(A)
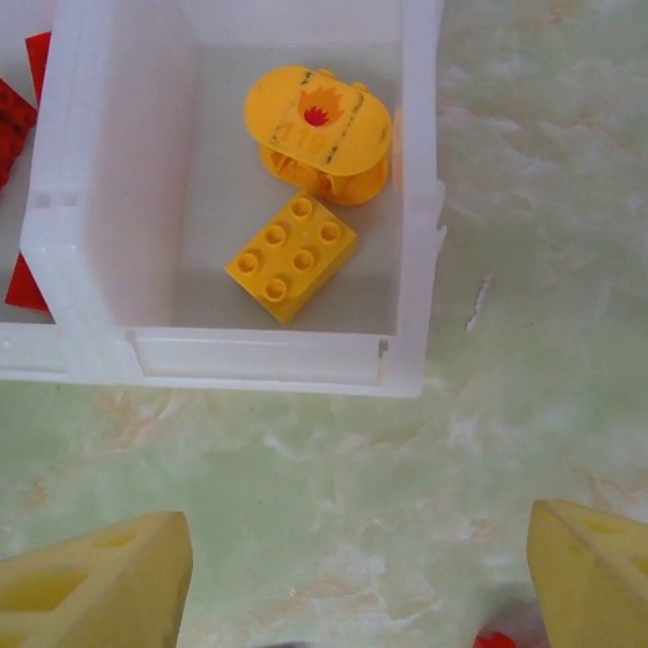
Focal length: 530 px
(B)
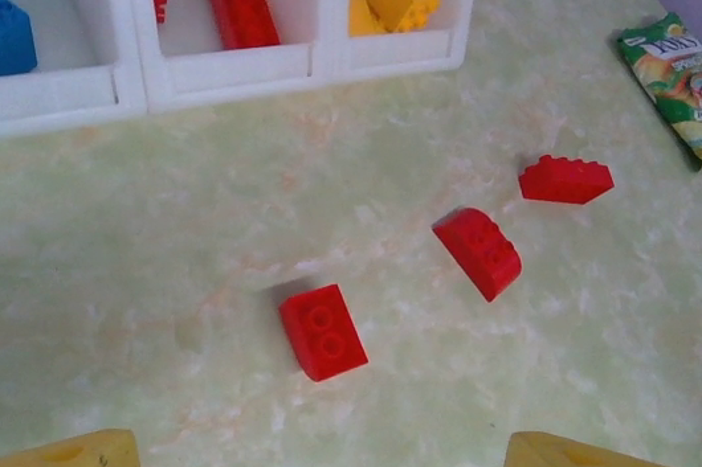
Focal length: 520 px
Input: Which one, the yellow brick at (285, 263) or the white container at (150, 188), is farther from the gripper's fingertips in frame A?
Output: white container
